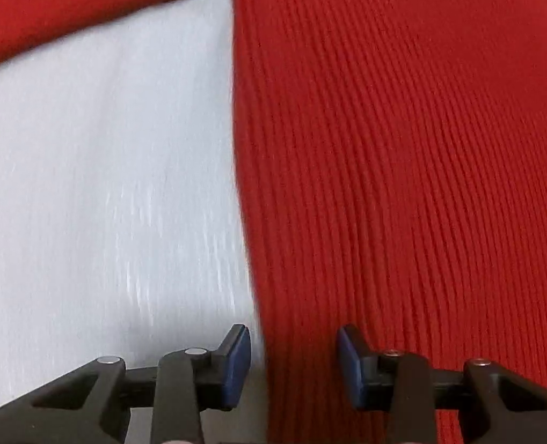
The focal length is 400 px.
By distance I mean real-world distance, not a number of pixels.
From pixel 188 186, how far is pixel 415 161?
0.11 metres

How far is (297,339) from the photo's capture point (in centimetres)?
15.3

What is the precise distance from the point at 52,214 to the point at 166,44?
0.10 metres

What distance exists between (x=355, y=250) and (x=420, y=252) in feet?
0.10

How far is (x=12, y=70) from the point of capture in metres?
0.18

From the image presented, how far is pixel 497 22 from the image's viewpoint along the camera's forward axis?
0.23 meters

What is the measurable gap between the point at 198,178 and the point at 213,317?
61mm

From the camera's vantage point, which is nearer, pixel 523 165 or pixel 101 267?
pixel 101 267

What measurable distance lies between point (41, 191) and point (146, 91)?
2.79 inches

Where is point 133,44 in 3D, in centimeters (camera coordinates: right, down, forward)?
(-7.7, -9.7, 19.2)

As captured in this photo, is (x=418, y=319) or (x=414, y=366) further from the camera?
(x=418, y=319)

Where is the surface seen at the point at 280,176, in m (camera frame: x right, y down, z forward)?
(0.003, -0.020, 0.175)

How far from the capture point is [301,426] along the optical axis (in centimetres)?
13.8

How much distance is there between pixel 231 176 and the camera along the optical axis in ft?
0.57

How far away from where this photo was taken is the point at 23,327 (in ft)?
0.48

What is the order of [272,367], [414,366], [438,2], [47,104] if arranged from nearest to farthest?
[414,366] < [272,367] < [47,104] < [438,2]

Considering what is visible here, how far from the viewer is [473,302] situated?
0.539 ft

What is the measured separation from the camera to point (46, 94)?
0.591 feet

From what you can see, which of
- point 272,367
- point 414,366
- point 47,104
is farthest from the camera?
point 47,104

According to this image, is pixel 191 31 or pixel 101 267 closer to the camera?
pixel 101 267

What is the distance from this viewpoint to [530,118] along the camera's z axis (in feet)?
0.67

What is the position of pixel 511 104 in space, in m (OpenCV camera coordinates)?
(0.145, -0.074, 0.206)

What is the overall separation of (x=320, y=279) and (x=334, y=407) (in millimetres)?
53
